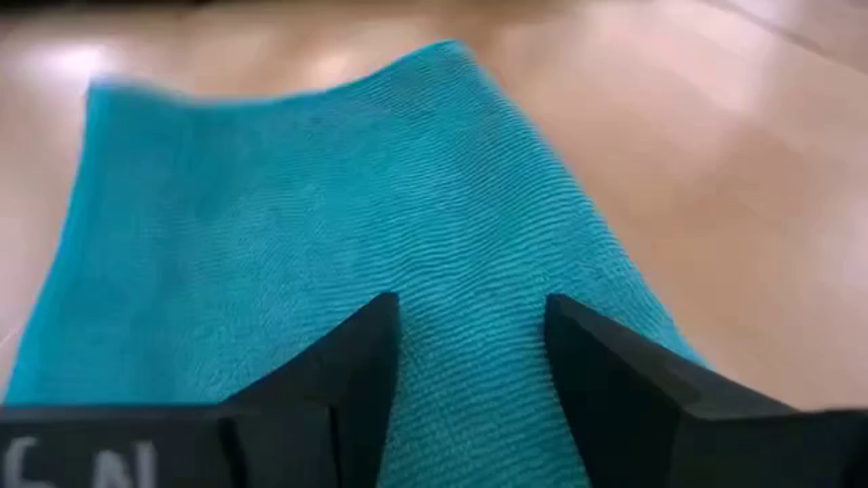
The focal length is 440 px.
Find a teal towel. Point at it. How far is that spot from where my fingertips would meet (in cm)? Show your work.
Where the fingertips would meet: at (476, 320), depth ≈ 10.9 cm
Teal towel: at (269, 209), depth ≈ 14.2 cm
Ahead = object depth - fingertip depth = 14.2 - 10.9 = 3.3 cm
Right of the fingertips ≈ -6.3 cm
Down from the fingertips ≈ -3.0 cm
Distance = sqrt(ahead^2 + right^2 + down^2) = sqrt(3.3^2 + (-6.3)^2 + (-3.0)^2) = 7.7 cm
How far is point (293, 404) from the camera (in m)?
0.057
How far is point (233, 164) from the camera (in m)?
0.156
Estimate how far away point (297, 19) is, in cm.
27.8
